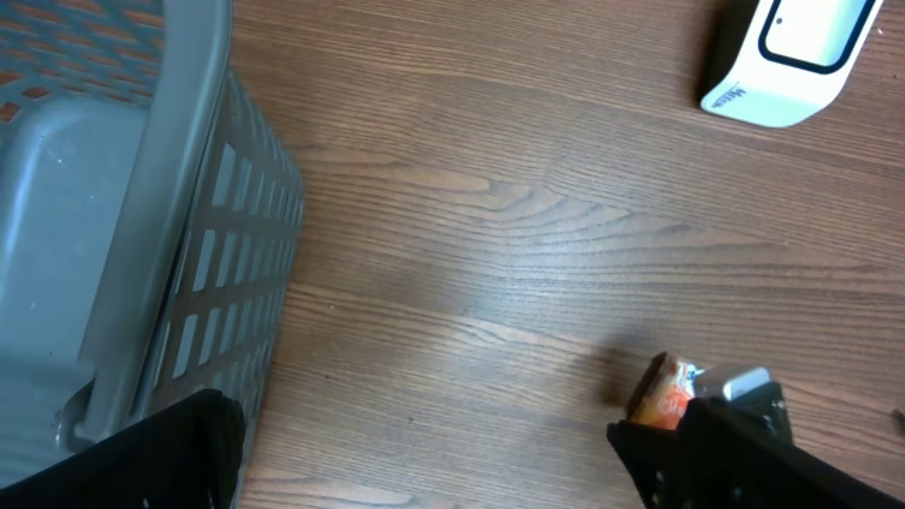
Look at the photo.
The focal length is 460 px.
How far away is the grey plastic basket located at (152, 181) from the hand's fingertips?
0.094 meters from the fingertips.
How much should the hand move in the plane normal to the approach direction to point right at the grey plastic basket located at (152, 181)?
You'd move 0.076 meters left and 0.038 meters up.
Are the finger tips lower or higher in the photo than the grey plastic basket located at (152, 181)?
The finger tips are lower in the photo.
